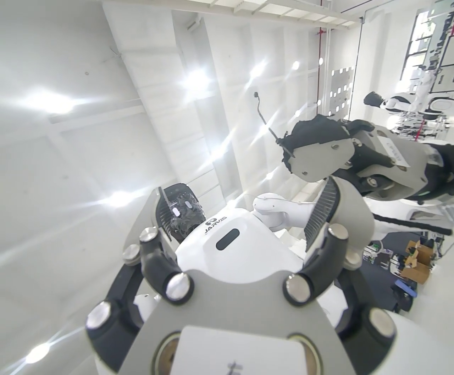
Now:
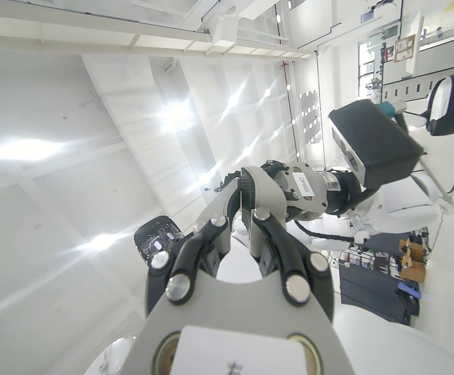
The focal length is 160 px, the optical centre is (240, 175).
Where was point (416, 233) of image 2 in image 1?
[429, 237]
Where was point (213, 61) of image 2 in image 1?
[241, 21]
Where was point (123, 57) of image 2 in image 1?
[145, 9]
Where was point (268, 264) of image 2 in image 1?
on the gripper
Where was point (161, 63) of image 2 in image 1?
[184, 20]
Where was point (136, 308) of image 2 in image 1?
hidden
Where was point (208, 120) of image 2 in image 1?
[228, 91]
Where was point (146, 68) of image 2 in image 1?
[168, 23]
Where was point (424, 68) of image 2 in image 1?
out of view
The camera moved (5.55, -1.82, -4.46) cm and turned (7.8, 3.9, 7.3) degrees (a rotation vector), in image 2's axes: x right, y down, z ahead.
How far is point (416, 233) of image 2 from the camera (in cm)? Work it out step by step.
Match in image 1: (429, 237)
Lens distortion: small
Corrected for the turn = (429, 237) rotated by (-7.8, -3.9, -7.3) degrees = (421, 234)
Parallax in x = 421 - 416 = 5 px, too small to triangulate
Depth ≈ 327.0 cm
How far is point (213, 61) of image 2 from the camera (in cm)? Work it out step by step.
Match in image 1: (241, 21)
Lens distortion: small
Corrected for the turn = (241, 21) rotated by (-7.8, -3.9, -7.3) degrees = (214, 59)
Parallax in y = 59 - 61 = -2 px, too small to triangulate
Depth ≈ 526.5 cm
